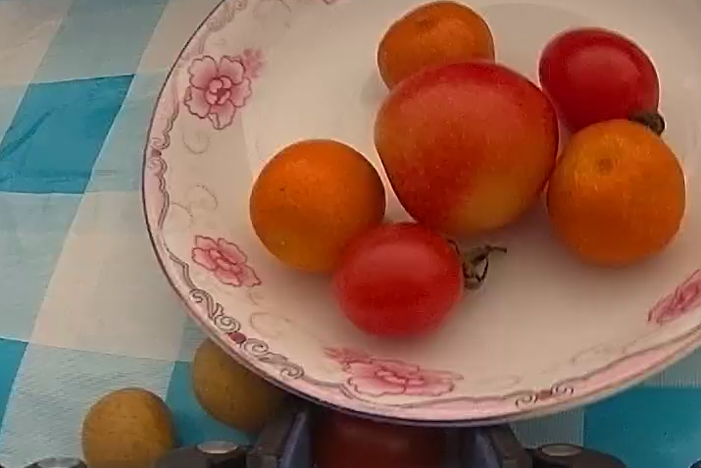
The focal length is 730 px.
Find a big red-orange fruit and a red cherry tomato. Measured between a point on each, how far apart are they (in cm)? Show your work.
Big red-orange fruit: pixel (467, 136), depth: about 16.4 cm
Red cherry tomato: pixel (396, 278), depth: about 16.2 cm
Gap across the image: about 3.6 cm
Depth gap = 16.4 - 16.2 = 0.2 cm
Total distance = sqrt(gap across the image^2 + depth gap^2) = sqrt(3.6^2 + 0.2^2) = 3.6 cm
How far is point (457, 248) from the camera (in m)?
0.183
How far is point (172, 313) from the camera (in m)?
0.208
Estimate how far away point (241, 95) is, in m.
0.223
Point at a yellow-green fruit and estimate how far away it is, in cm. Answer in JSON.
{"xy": [129, 429], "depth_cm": 17.0}
